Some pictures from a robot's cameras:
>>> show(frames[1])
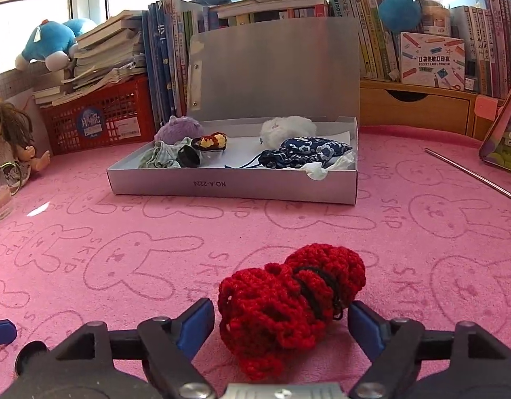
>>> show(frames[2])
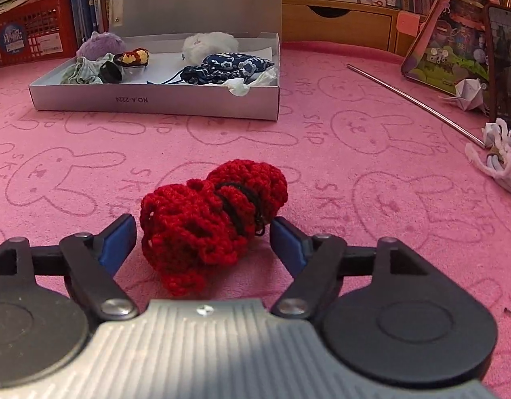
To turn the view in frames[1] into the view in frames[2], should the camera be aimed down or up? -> down
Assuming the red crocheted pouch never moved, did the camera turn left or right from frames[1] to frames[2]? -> right
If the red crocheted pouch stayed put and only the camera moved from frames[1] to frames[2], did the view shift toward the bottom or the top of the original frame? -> the bottom
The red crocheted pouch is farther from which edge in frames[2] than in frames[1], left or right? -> right
